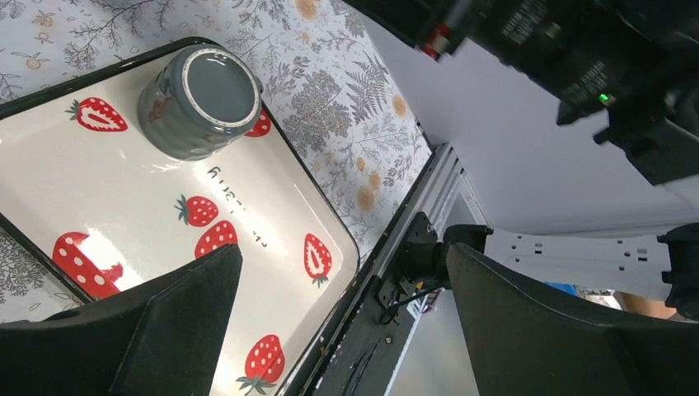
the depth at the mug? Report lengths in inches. 11.5
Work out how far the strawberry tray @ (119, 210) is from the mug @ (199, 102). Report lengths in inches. 4.9
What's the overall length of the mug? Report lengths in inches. 4.5
